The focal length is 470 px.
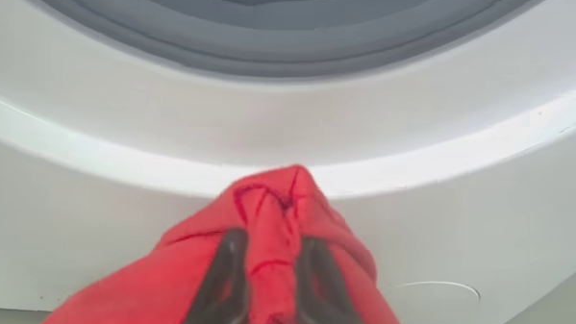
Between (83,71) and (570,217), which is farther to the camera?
(570,217)

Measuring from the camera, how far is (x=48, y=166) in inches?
11.11

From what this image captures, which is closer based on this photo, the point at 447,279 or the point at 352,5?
the point at 352,5

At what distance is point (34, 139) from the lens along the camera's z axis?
0.27 m

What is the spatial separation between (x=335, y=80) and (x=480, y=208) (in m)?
0.14

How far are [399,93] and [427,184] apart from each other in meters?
0.06

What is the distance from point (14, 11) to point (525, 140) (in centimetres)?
28.1

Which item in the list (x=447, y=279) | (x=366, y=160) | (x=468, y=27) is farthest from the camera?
(x=447, y=279)

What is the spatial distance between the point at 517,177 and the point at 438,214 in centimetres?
5.6

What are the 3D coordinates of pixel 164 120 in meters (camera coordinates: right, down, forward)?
(-0.073, -0.024, 0.284)

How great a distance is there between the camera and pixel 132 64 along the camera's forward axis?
0.845 feet

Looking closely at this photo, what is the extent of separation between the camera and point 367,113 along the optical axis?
286 millimetres

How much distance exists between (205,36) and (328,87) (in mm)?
72

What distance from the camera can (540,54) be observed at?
0.26 meters

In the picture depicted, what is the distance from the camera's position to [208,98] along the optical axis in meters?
0.28

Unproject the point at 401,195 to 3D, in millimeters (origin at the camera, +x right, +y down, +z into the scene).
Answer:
(73, 22, 308)

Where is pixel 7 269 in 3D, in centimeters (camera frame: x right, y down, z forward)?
(-22.7, 8.7, 37.0)

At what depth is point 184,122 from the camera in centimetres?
28.6

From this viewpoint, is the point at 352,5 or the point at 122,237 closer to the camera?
the point at 352,5

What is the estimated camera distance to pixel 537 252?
36.6 cm

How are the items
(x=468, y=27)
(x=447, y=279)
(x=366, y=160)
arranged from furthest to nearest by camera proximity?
(x=447, y=279) > (x=366, y=160) > (x=468, y=27)

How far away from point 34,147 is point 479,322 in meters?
0.43

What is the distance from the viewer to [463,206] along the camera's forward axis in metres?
0.32
